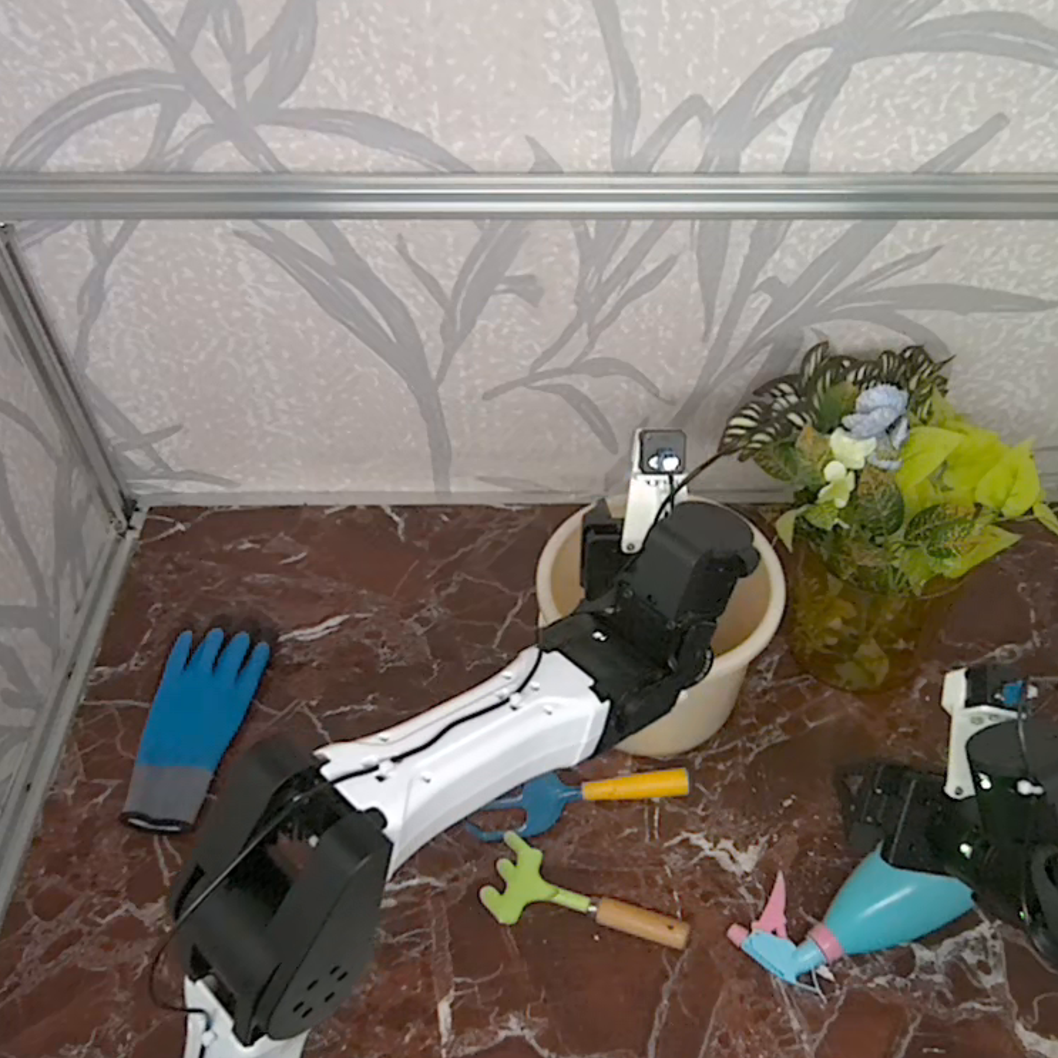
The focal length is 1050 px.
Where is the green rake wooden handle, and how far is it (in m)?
(524, 882), 0.929 m
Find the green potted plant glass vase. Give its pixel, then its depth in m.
(894, 496), 0.938 m
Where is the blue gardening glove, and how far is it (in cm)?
(200, 699), 104.5 cm
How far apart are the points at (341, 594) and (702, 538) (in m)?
0.598
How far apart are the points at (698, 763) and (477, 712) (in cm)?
47.5
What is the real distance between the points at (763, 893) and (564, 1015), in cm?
20.3
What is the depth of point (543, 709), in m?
0.602
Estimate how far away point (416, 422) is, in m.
1.192
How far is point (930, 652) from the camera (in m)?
1.072
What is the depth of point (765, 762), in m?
1.012
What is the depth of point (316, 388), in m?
1.158
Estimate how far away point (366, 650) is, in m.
1.102
